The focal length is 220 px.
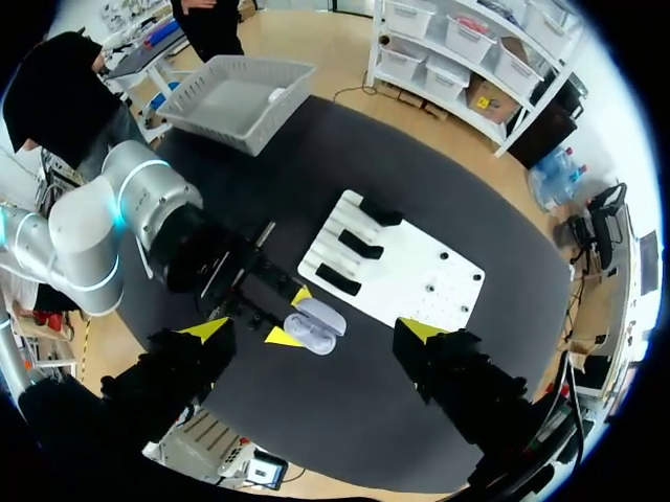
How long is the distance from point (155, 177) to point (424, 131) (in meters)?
1.586

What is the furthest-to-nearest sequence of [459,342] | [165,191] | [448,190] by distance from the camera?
1. [448,190]
2. [165,191]
3. [459,342]

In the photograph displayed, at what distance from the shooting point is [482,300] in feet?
1.015

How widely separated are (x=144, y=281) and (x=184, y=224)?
342 millimetres

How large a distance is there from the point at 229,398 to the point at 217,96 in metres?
0.704

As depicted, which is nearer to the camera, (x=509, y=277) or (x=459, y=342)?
(x=459, y=342)

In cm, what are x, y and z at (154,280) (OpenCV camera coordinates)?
(-33.5, 7.4, 34.7)

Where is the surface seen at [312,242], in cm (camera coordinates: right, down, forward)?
(-1.5, -0.3, 35.2)

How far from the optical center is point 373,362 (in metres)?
0.303

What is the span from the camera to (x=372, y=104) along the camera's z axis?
135.8cm

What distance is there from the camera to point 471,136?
1.253m

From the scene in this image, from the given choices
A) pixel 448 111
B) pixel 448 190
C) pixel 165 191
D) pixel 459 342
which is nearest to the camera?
pixel 459 342

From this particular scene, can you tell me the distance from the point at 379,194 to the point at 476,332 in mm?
305

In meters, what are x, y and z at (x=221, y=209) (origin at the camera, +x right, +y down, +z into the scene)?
(-0.184, -0.063, 0.375)

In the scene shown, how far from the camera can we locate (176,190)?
0.199m

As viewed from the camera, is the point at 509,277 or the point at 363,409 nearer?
the point at 363,409

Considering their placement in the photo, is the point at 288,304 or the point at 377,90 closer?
the point at 288,304

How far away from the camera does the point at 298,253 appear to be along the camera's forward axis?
0.349 m

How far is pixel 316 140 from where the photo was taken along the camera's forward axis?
0.397 metres

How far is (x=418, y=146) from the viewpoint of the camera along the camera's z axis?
0.385 m

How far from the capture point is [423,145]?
1.268 feet

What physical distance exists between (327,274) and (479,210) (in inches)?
12.60

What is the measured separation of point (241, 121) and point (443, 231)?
475 millimetres
